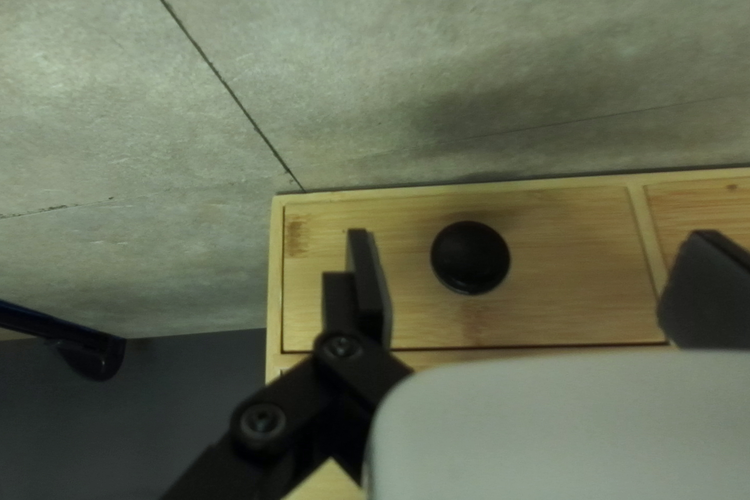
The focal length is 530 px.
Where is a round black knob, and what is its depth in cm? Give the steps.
Pixel: (470, 251)
Opposite edges: (431, 264), (508, 251)
Size in the image = √((508 − 431)² + (264 − 251)²) = 78 px
True size ≈ 3.0 cm
Depth = focal length × true size / size in the image = 530 × 3.0 / 78 = 20.4 cm
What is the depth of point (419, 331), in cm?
22.7
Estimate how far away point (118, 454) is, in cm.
58.8
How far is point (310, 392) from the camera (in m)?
0.102
